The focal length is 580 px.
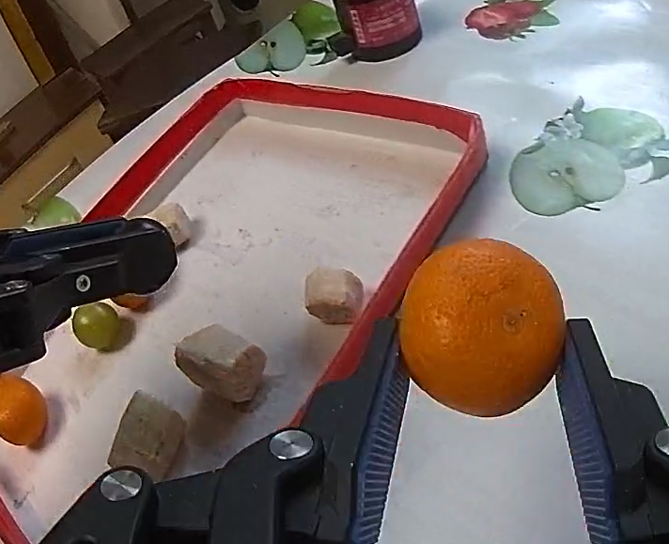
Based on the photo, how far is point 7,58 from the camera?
175.7 centimetres

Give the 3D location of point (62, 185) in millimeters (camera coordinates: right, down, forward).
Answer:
(-889, -237, 1706)

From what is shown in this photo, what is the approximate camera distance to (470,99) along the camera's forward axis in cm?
33.5

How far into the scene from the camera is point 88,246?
7.06 inches

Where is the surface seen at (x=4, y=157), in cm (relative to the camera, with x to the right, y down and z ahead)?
(-109.5, -31.1, 163.7)

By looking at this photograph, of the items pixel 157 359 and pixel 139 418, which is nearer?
pixel 139 418

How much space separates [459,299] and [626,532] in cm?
5.4

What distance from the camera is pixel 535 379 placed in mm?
103

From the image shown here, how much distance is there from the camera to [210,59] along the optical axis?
3.882 ft

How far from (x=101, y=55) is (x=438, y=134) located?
1506 millimetres

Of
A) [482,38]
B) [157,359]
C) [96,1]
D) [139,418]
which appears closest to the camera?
[139,418]

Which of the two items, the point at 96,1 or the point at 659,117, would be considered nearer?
the point at 659,117

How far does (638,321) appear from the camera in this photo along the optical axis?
20.9 centimetres

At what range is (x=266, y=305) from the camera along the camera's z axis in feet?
0.93

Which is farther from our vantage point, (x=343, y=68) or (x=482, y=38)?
(x=343, y=68)

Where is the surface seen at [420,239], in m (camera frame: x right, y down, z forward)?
(0.036, -0.014, 0.243)

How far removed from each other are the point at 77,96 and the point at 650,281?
6.143 ft

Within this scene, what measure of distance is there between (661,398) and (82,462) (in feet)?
0.86

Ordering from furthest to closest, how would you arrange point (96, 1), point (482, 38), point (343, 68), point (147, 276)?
point (96, 1) → point (343, 68) → point (482, 38) → point (147, 276)

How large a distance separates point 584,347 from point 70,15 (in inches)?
87.17

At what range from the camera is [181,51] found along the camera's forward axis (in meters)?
1.30

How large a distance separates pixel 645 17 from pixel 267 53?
287mm

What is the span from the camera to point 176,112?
1.335ft
